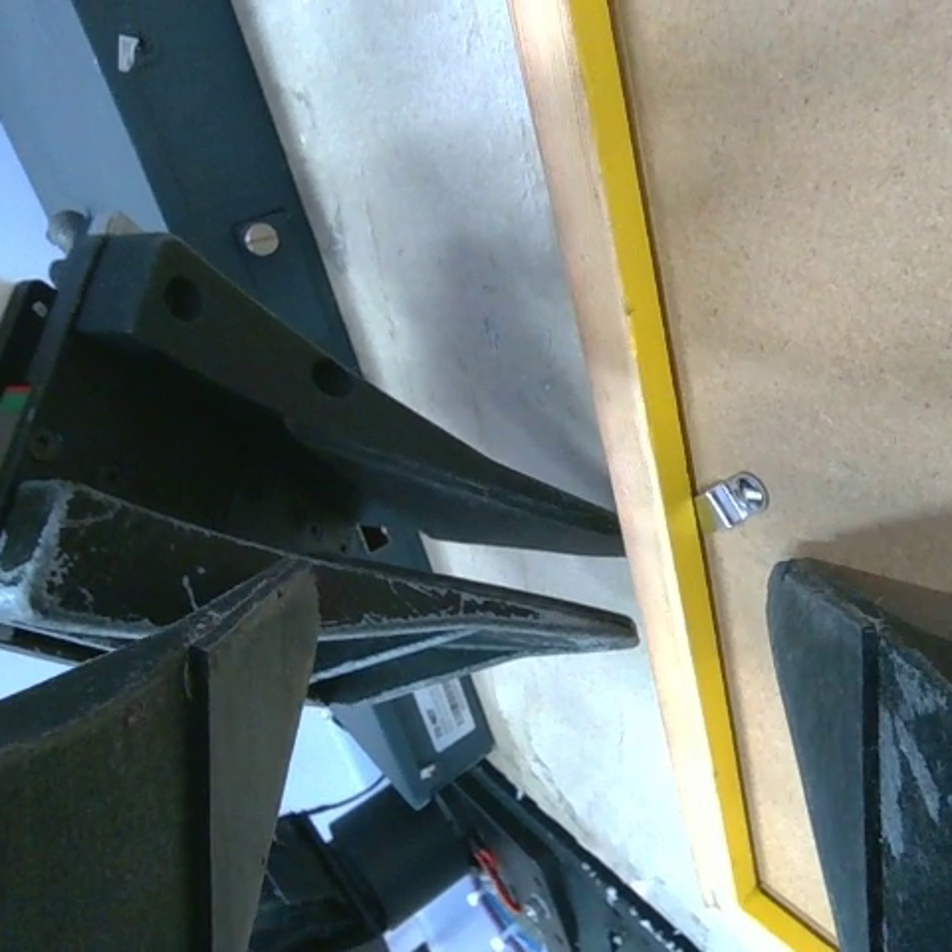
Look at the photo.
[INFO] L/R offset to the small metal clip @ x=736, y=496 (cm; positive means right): +3.5
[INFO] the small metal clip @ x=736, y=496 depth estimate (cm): 15.6
